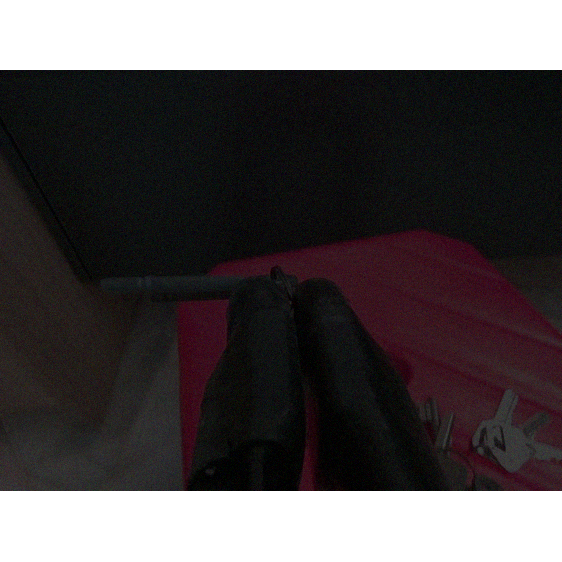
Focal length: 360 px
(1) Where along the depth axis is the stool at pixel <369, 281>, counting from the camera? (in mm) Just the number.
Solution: 276
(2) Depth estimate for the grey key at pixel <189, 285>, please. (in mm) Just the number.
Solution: 112
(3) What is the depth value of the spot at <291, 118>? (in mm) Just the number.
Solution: 427
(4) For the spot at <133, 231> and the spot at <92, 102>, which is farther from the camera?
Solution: spot at <133, 231>
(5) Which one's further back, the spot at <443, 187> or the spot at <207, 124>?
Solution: spot at <443, 187>
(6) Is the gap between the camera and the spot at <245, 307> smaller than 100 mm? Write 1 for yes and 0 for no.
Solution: 1
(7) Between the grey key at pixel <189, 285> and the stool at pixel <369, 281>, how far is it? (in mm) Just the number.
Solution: 192
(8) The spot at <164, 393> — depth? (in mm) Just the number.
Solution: 696
